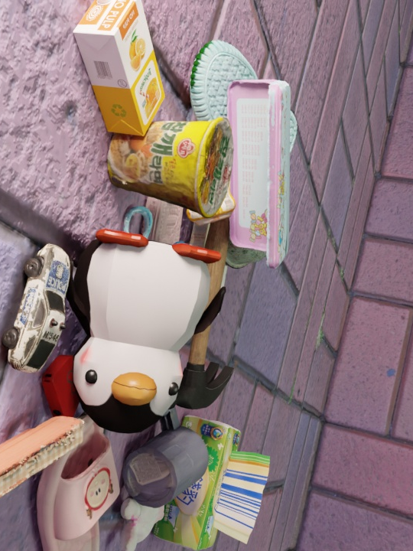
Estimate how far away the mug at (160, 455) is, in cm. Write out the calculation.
Edges: (189, 429), (126, 498)
Real size ≈ 12.6 cm
Size in pixels = √((189 − 126)² + (498 − 429)²) = 93 px
Focal length ≈ 700 px
Distance = focal length × real size / size in pixels = 700 × 12.6 / 93 = 94.8 cm
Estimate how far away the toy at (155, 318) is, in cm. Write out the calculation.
Edges: (130, 232), (130, 432)
Real size ≈ 19.5 cm
Size in pixels = 432 − 232 = 200 px
Distance = focal length × real size / size in pixels = 700 × 19.5 / 200 = 68.2 cm
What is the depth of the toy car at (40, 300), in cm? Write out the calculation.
Edges: (60, 247), (21, 371)
Real size ≈ 11.3 cm
Size in pixels = √((60 − 21)² + (371 − 247)²) = 130 px
Distance = focal length × real size / size in pixels = 700 × 11.3 / 130 = 60.8 cm
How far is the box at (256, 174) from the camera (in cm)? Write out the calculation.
Edges: (265, 79), (269, 267)
Real size ≈ 22.5 cm
Size in pixels = √((269 − 265)² + (267 − 79)²) = 188 px
Distance = focal length × real size / size in pixels = 700 × 22.5 / 188 = 83.8 cm
